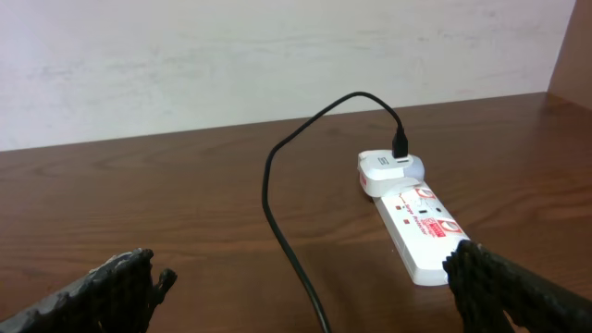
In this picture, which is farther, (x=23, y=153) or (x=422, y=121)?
(x=23, y=153)

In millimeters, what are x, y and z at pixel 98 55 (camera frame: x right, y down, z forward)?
(-352, -197, 537)

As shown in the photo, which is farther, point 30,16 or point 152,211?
point 30,16

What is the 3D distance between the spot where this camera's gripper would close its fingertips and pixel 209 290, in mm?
225

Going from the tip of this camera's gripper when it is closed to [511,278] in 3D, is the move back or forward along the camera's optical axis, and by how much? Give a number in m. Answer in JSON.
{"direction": "back", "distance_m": 0.027}

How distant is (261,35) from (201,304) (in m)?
0.454

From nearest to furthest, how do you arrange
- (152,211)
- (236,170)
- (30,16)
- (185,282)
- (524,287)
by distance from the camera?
(524,287) → (185,282) → (152,211) → (236,170) → (30,16)

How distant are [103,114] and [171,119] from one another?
13.2 cm

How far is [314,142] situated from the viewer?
52.2cm

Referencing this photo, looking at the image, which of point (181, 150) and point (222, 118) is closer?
point (181, 150)

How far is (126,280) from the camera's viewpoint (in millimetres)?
82

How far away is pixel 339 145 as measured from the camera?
507mm

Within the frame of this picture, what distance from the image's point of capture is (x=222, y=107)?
607 millimetres

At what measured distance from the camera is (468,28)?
0.561 meters

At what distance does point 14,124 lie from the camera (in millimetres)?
590

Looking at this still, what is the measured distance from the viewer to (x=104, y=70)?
1.806ft

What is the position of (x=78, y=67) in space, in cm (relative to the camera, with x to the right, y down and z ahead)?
(-39.4, -17.8, 54.5)

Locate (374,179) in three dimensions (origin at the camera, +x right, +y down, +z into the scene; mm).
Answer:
(91, 17, 337)

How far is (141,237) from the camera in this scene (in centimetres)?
36.1

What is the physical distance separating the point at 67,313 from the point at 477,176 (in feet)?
1.477

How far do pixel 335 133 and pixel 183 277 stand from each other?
0.351 meters

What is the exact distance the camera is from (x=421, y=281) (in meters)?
0.267

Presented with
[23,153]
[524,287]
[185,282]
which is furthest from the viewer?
[23,153]

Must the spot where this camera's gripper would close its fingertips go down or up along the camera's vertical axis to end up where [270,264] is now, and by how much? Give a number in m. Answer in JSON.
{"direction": "down", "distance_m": 0.066}

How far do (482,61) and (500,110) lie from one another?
108 mm

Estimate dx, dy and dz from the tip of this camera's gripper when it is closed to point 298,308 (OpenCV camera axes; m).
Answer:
(0.005, 0.091, 0.168)

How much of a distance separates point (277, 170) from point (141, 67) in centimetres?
33.3
